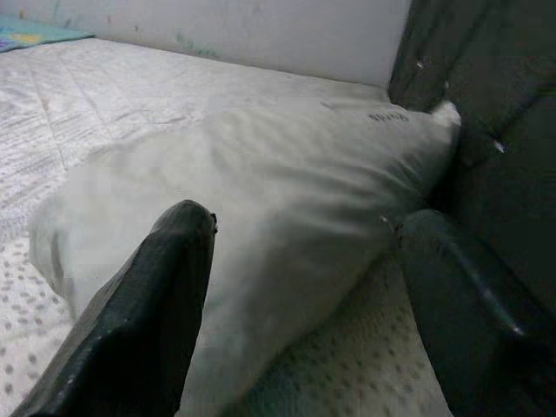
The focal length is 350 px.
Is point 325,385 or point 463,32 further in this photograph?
point 463,32

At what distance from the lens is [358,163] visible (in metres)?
0.386

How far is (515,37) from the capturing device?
1.437ft

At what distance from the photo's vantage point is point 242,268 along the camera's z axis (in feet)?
0.783

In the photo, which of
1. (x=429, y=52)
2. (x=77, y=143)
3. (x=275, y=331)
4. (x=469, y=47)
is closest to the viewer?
(x=275, y=331)

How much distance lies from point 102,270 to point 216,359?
3.76 inches

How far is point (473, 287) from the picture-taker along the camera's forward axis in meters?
0.067

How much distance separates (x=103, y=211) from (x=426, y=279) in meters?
0.267

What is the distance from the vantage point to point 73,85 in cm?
95.7

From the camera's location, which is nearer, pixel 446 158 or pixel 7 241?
pixel 7 241

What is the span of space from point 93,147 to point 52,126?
13.5 centimetres

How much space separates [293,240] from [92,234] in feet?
0.494

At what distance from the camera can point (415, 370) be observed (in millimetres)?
351

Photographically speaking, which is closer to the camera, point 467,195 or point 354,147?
point 354,147

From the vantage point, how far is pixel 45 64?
1088 millimetres

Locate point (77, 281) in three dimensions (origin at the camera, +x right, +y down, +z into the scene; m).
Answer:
(-0.134, 0.051, 0.232)

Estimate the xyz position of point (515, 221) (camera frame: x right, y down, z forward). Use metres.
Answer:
(0.238, 0.018, 0.358)

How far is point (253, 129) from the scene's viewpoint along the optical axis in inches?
15.27

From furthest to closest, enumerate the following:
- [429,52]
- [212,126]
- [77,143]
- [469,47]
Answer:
[429,52] → [77,143] → [469,47] → [212,126]

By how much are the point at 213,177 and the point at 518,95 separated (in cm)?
35.6

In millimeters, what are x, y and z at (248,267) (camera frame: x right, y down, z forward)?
(-21, 43, 241)

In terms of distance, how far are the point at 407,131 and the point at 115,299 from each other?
498mm

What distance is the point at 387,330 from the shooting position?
39.1 centimetres
